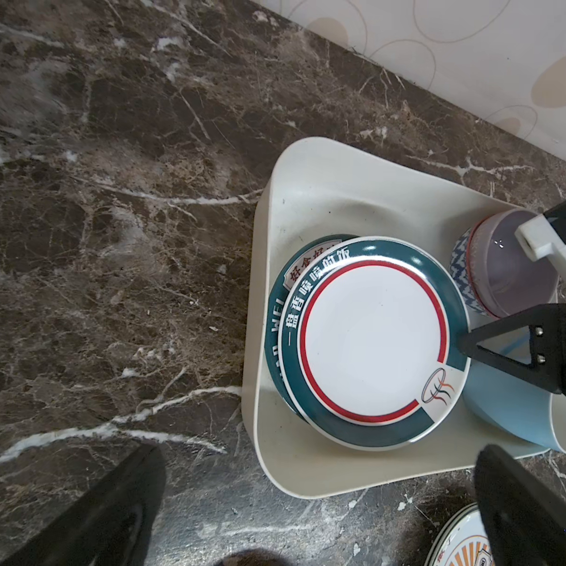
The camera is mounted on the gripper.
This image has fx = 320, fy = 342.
- the green-rimmed plate at (375, 317) lateral side relative to the gripper: Right.
- fingertips to the green-rimmed plate at (375, 317) along approach axis: 19 cm.
